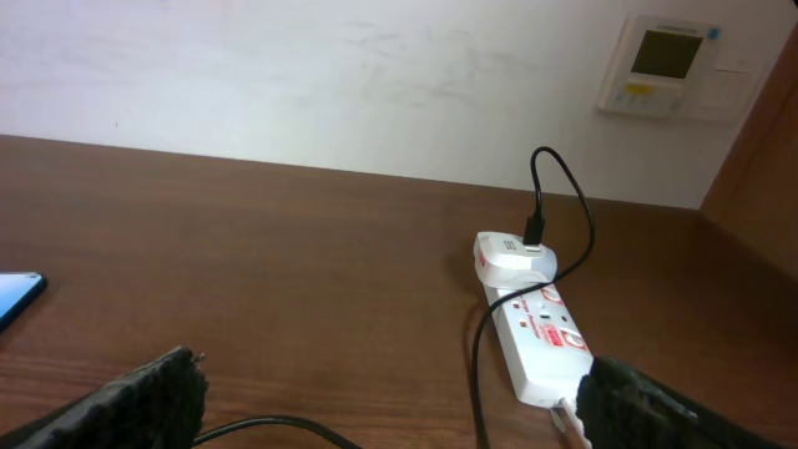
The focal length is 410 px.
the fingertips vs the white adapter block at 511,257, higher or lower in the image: lower
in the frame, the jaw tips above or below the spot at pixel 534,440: above
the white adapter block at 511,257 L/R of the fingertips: right
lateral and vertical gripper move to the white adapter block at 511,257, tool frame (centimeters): 10 to the right and 10 down
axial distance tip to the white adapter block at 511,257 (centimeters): 24
